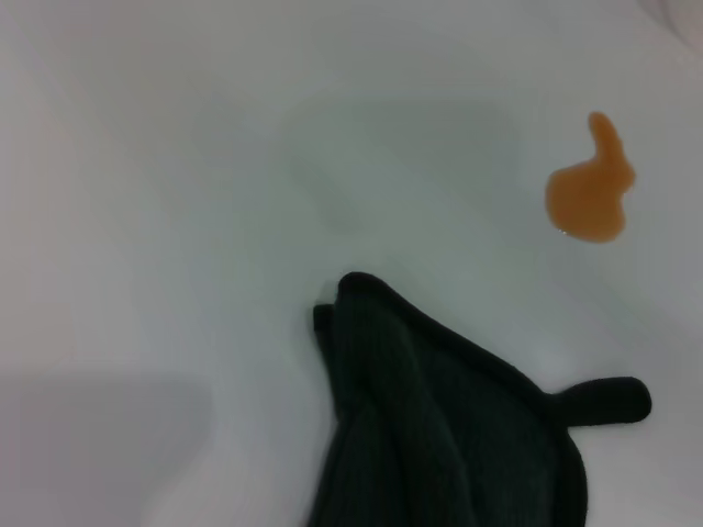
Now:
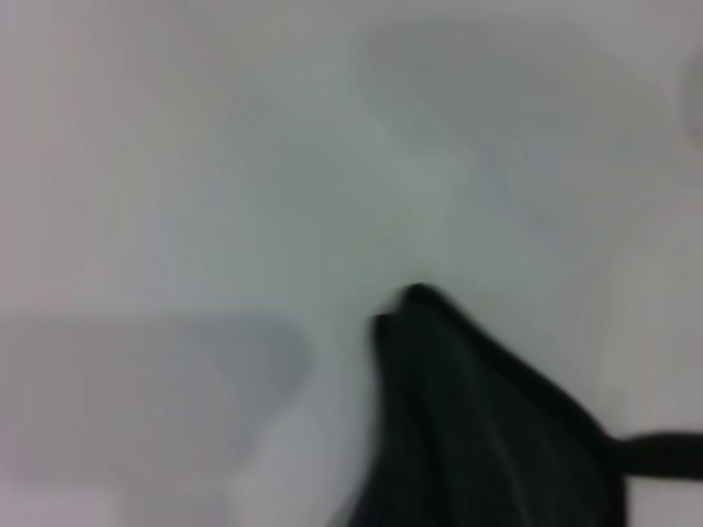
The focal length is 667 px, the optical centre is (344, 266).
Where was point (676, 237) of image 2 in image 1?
[624, 56]
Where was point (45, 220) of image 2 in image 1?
out of view
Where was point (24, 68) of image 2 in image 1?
out of view
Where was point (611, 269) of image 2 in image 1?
[576, 66]
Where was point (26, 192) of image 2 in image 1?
out of view
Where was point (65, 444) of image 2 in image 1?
[154, 94]
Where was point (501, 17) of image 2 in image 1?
out of view
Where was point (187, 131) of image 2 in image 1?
out of view
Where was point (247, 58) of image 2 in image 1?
out of view
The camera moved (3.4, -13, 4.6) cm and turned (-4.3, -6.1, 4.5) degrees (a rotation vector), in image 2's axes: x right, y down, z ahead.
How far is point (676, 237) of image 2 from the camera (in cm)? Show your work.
In image 1: (624, 56)
Lens distortion: small
Corrected for the turn = (624, 56) rotated by (4.3, 6.1, -4.5) degrees = (700, -40)
Shift in y = -40 − 237 = -277 px
Pixels from centre = -40 − 266 = -306 px
Depth = (focal length × move down − pixels from centre × move ahead) ÷ shift = (667 × (-13) − (-306) × 4.6) ÷ (-277) = (-8671 − (-1407.6)) ÷ (-277) = -7263.4 ÷ (-277) = 26.2 cm
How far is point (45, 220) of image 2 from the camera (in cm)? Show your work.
In image 1: out of view, so can't triangulate
Depth by eye ≈ 22.3 cm
